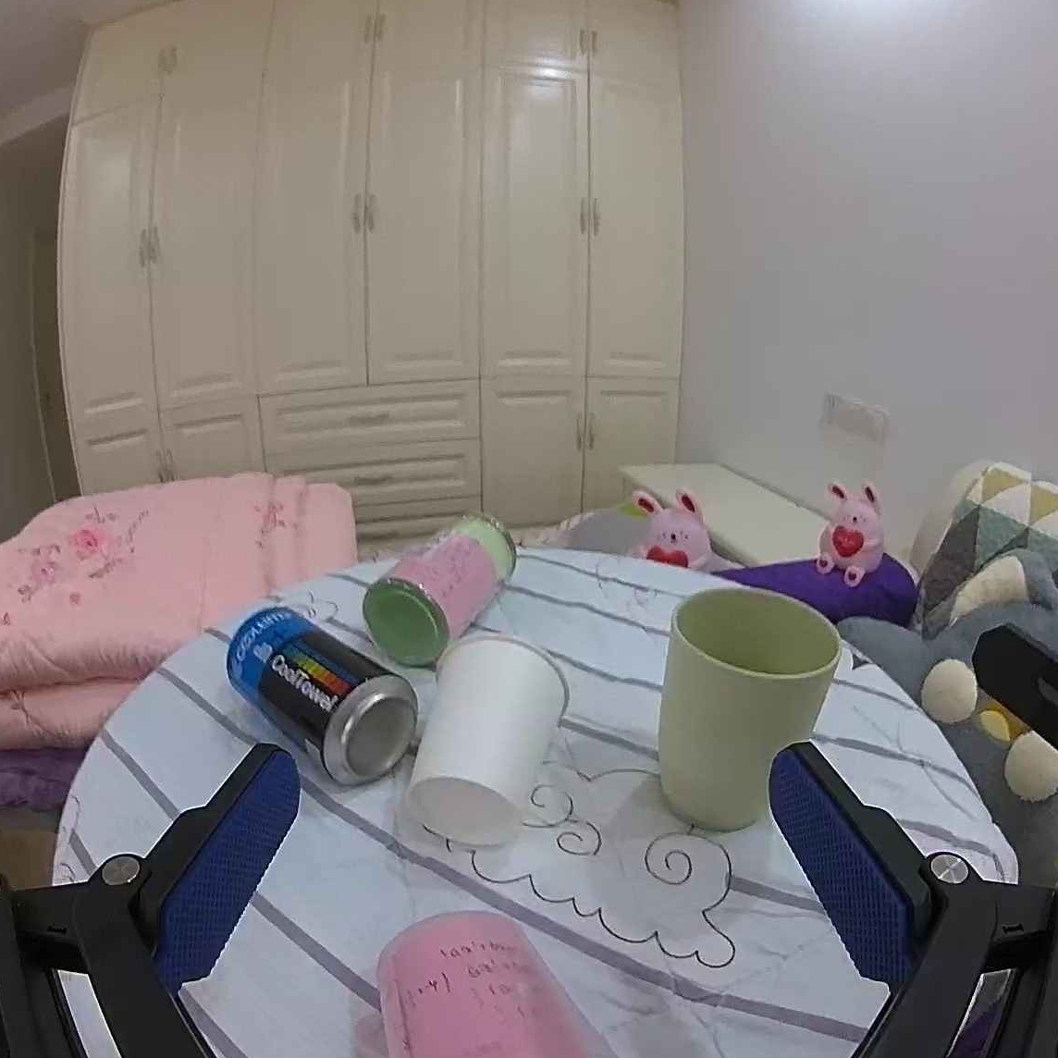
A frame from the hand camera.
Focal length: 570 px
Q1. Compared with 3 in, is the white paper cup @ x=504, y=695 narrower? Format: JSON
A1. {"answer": true}

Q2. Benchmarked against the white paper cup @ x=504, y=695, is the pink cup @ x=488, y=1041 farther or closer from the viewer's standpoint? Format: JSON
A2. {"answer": "closer"}

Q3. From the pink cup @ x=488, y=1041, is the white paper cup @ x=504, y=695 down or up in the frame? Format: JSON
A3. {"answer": "up"}

